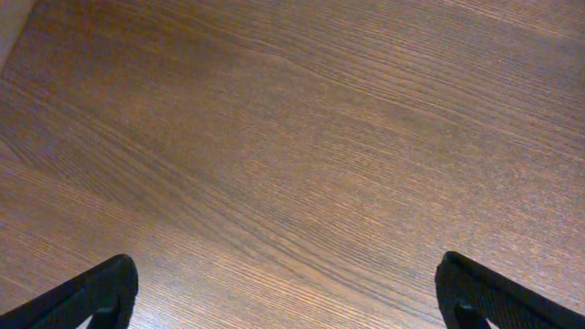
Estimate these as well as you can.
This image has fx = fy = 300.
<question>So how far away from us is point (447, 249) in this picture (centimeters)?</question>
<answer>24.4 cm.</answer>
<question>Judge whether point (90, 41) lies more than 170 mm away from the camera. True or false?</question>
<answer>True.</answer>
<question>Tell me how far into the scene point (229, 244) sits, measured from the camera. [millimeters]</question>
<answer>258 mm.</answer>
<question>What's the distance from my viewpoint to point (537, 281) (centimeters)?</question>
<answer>23.5 cm.</answer>
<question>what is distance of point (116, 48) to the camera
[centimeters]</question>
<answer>29.4 cm.</answer>
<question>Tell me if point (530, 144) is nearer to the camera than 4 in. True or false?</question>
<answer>False.</answer>
